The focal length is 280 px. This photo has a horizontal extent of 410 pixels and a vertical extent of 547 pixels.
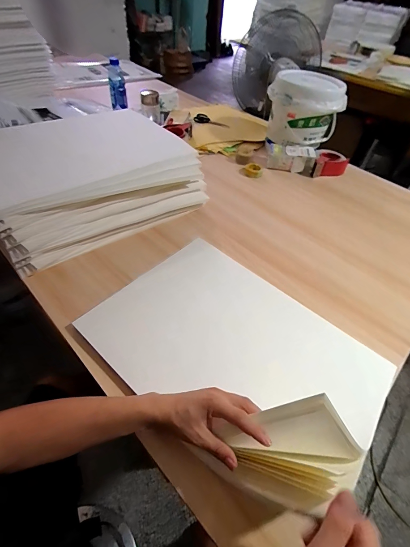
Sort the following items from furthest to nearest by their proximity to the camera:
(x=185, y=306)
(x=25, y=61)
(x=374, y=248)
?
(x=25, y=61) → (x=374, y=248) → (x=185, y=306)

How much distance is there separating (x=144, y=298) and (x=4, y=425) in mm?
333

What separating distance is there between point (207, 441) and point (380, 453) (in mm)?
1182

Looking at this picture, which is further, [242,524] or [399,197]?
[399,197]

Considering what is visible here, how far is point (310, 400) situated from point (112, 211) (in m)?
0.588

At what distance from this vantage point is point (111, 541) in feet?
2.847

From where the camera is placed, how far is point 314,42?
1941 mm

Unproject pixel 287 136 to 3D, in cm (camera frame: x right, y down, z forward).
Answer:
(31.2, -52.1, 105.1)

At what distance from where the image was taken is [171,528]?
3.146 ft

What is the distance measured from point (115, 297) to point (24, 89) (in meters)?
1.166

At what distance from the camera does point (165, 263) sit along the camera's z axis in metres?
0.654

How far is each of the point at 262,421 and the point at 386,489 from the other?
1.142 metres

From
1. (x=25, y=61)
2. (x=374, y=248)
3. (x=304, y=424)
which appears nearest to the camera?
(x=304, y=424)

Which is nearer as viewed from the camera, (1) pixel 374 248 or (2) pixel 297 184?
(1) pixel 374 248

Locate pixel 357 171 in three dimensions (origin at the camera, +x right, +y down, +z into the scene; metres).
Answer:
(0.597, -0.399, 1.084)

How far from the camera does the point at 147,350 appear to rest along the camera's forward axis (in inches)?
25.56

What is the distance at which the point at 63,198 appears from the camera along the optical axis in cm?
58.4

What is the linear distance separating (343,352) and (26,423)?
56.3 centimetres

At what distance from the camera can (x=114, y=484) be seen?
999 mm

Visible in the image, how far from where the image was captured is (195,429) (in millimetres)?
381

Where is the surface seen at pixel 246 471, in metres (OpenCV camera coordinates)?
(0.055, 0.259, 0.363)

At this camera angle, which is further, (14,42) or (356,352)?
(14,42)

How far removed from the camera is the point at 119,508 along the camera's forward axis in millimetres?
962
